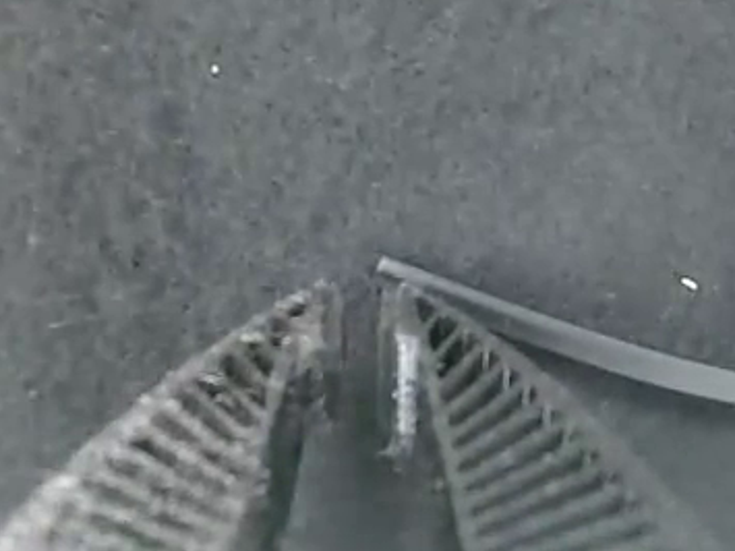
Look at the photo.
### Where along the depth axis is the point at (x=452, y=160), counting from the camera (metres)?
0.145 metres

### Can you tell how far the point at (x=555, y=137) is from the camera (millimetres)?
147 millimetres

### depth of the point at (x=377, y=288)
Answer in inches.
5.6 inches

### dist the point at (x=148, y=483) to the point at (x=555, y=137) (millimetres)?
84 millimetres

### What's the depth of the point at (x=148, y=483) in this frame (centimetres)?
9.6 centimetres

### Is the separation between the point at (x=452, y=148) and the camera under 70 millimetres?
nope

